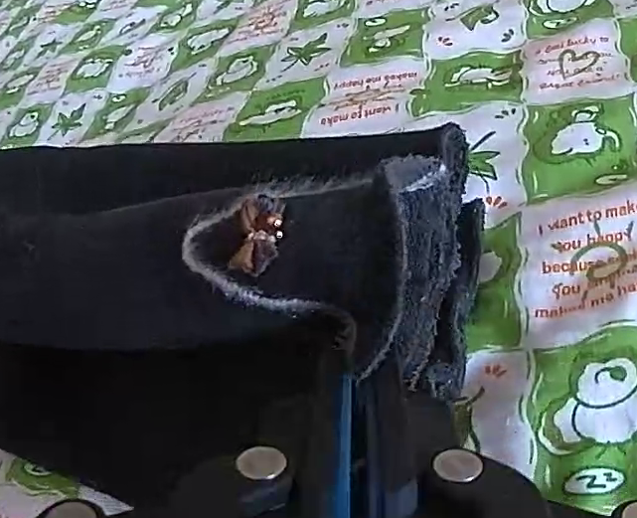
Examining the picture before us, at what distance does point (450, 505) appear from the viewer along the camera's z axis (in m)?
0.078

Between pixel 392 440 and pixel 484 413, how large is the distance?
5.7 centimetres

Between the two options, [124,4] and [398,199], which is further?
[124,4]

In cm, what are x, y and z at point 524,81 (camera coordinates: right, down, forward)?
(7.6, -6.5, 21.1)

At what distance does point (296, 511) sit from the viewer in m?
0.077

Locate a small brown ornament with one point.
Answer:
[258,242]

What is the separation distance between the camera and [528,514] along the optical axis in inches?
2.87

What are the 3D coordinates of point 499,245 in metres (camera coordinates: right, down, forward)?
(0.051, -0.003, 0.169)

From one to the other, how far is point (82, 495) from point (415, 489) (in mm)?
126

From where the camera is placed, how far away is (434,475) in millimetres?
82

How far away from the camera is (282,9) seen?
1.057ft

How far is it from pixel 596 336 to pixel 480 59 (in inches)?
5.39

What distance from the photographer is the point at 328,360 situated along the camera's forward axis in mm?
110

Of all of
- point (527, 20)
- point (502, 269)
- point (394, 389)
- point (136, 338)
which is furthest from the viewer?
point (527, 20)

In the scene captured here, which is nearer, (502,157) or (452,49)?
(502,157)

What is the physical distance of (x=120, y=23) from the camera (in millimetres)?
409

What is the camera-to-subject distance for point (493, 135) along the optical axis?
0.195 meters

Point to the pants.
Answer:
(119, 247)

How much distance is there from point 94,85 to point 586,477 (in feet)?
1.153
